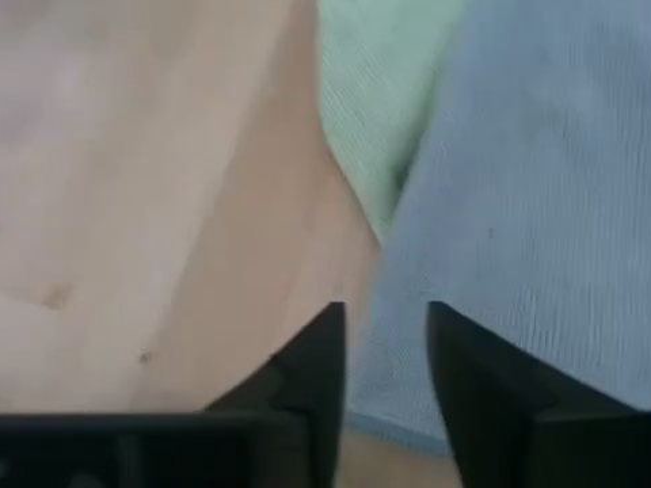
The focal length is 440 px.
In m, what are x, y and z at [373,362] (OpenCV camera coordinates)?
(0.018, 0.043, 0.158)

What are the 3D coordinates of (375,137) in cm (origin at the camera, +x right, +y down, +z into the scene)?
(2.1, -4.4, 18.1)

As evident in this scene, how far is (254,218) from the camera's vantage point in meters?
0.188

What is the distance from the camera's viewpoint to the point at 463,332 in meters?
0.084

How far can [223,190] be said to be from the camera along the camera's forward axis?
7.67 inches

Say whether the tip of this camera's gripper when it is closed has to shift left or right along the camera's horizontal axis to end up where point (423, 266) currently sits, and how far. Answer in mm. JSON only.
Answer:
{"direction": "right", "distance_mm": 21}

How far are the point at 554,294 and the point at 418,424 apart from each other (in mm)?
67

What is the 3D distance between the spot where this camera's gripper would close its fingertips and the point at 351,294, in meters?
0.062

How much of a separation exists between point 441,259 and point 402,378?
0.046 m

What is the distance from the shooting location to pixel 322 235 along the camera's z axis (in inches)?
7.07

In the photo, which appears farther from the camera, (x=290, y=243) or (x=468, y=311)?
(x=290, y=243)

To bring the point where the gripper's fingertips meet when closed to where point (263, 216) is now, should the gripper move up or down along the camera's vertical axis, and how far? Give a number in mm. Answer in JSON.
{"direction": "up", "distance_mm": 32}

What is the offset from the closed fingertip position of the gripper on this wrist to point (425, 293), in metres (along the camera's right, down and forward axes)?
(0.021, -0.002, 0.052)

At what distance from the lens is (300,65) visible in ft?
0.681

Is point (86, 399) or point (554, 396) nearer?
point (554, 396)

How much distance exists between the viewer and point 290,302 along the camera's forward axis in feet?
0.569

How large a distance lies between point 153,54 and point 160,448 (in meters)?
0.233

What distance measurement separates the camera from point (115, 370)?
17.8 cm

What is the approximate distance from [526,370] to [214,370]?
13.0 centimetres

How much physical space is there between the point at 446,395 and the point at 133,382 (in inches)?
5.31

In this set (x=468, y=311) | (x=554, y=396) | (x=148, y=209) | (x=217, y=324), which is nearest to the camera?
(x=554, y=396)

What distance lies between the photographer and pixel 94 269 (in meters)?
0.195

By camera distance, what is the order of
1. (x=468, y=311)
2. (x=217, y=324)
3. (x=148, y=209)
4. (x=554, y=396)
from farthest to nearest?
(x=148, y=209) > (x=217, y=324) > (x=468, y=311) > (x=554, y=396)

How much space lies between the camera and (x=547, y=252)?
0.157m

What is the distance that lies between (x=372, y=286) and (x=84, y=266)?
126 mm

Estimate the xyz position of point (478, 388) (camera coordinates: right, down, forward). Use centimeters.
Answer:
(2.6, 2.4, 7.2)
